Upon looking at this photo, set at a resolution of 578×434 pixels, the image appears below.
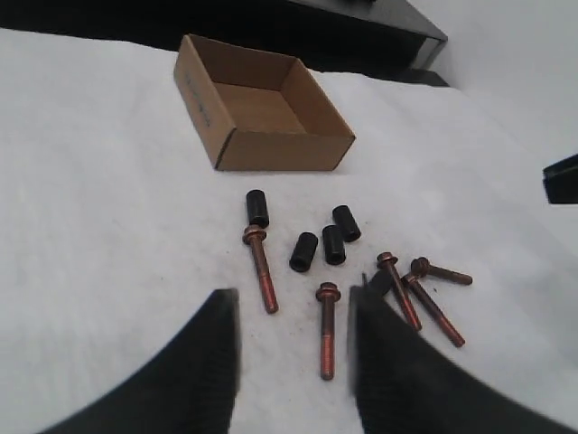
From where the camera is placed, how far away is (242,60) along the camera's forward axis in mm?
511

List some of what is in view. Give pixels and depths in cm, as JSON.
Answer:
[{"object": "box", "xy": [263, 112], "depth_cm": 51.6}]

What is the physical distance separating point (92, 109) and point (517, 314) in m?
0.45

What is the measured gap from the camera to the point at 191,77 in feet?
1.47

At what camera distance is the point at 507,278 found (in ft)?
1.58

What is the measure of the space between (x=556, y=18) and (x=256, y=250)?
2.227ft

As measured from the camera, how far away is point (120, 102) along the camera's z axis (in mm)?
431

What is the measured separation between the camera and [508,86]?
2.637ft

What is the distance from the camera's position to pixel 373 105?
0.65 metres

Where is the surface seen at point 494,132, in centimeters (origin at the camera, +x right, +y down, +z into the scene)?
(34.7, -11.1, 76.2)

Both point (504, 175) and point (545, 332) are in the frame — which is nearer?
point (545, 332)

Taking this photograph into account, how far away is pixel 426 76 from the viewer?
85.0 cm

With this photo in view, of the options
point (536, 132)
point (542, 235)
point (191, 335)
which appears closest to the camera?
point (191, 335)

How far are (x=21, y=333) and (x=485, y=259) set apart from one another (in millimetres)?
435

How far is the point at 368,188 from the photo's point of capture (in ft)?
1.62

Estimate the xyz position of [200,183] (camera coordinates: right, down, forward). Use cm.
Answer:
(-7.9, -1.2, 39.1)

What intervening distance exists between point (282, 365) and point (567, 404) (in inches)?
10.48

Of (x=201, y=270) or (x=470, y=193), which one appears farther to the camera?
(x=470, y=193)
